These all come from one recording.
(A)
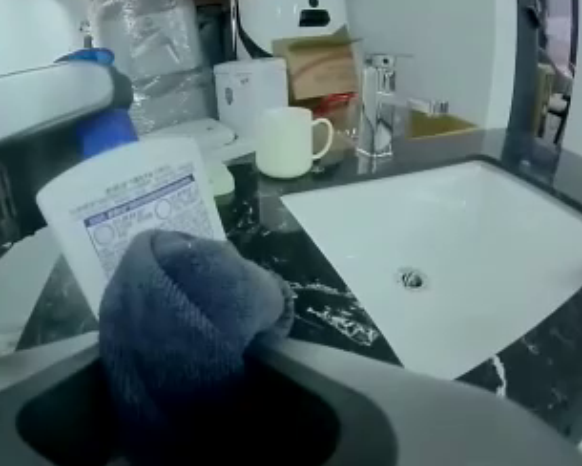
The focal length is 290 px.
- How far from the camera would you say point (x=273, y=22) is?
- approximately 110.3 centimetres
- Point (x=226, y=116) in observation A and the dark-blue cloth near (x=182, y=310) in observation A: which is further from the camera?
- point (x=226, y=116) in observation A
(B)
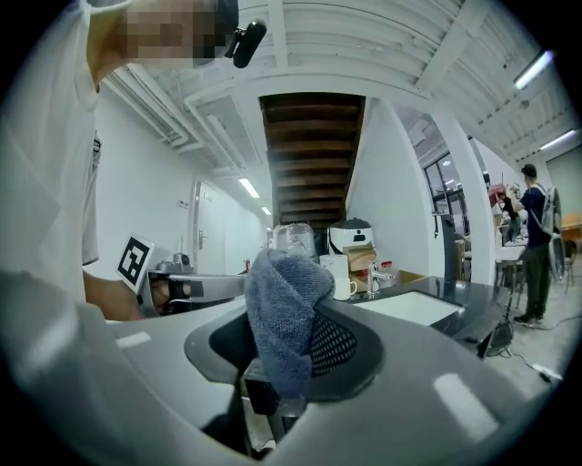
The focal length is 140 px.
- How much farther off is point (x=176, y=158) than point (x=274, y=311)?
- approximately 142.7 centimetres
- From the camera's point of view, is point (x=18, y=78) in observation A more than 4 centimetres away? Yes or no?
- yes
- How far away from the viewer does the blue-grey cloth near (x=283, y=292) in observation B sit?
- approximately 7.8 centimetres
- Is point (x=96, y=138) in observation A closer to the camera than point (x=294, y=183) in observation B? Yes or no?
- yes
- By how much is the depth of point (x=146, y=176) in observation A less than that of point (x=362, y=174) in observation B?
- 167.6 centimetres
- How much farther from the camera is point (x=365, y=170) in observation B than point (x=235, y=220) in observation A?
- 133.1 centimetres
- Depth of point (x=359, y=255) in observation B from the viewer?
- approximately 129.1 centimetres
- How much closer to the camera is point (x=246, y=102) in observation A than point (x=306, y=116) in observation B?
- 43.5 centimetres
